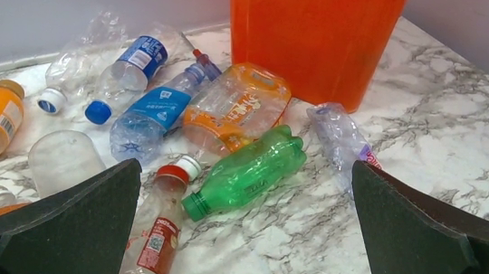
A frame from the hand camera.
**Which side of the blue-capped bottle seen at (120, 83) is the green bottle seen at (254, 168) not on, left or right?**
Left.

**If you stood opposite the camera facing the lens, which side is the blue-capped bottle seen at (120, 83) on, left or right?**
Right.

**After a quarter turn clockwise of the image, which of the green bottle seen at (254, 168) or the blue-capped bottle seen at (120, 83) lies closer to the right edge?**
The blue-capped bottle.

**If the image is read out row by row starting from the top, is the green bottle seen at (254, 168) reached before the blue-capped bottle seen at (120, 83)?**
No.

